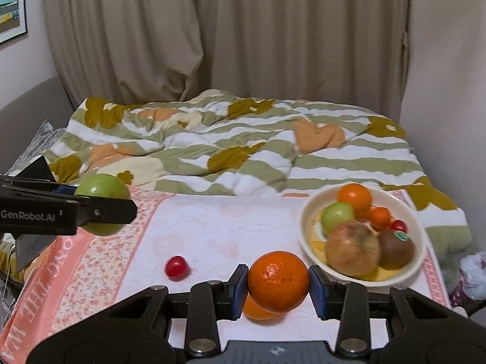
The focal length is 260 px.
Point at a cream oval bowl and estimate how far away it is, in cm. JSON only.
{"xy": [417, 263], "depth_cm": 30.9}
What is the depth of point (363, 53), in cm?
119.1
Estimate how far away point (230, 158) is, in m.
0.83
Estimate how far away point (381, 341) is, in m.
0.26
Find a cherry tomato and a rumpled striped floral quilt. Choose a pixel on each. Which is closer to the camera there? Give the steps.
Cherry tomato: pixel (177, 267), depth ≈ 32.6 cm
Rumpled striped floral quilt: pixel (239, 149), depth ≈ 90.5 cm
Comparison: 32.6 < 90.5
Closer to the camera: cherry tomato
